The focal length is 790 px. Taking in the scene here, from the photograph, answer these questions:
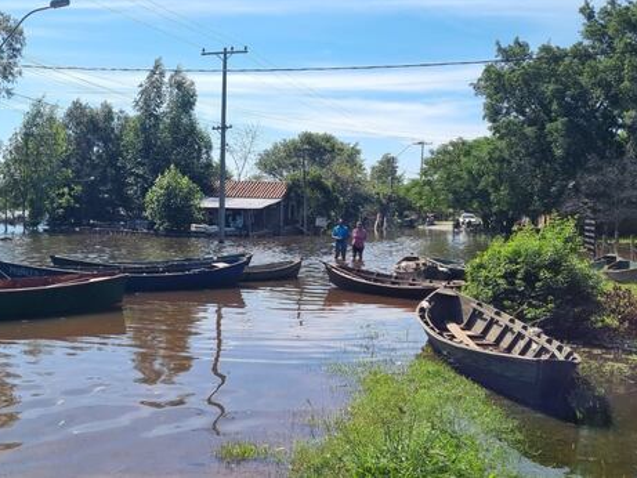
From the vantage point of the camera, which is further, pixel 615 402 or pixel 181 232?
pixel 181 232

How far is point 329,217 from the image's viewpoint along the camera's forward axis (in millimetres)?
64071

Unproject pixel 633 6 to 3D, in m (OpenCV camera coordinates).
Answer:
(14.92, -11.06, 38.47)

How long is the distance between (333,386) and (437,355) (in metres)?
2.53

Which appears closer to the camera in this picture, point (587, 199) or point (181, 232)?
point (587, 199)

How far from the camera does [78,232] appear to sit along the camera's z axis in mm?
57170

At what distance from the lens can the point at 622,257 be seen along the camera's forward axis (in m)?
28.0

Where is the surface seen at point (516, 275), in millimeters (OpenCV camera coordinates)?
(3757, 699, 15313)

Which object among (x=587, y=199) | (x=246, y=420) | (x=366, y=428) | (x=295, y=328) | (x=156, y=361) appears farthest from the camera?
(x=587, y=199)

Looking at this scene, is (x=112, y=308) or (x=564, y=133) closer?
(x=112, y=308)

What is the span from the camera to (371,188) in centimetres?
7316

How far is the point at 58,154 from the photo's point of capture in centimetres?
5833

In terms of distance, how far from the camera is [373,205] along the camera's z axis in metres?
71.9

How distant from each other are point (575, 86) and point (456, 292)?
27.8 metres

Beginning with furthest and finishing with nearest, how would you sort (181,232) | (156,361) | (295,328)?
(181,232) > (295,328) > (156,361)

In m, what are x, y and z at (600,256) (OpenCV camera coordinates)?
(10.19, 0.63, 29.30)

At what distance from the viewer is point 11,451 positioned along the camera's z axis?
805 cm

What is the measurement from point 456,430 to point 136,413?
12.9ft

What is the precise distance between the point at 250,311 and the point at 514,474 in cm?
1247

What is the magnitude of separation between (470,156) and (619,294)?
119ft

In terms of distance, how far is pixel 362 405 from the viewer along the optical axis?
9.47m

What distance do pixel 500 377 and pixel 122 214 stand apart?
5645 cm

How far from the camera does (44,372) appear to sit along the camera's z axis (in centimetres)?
1182
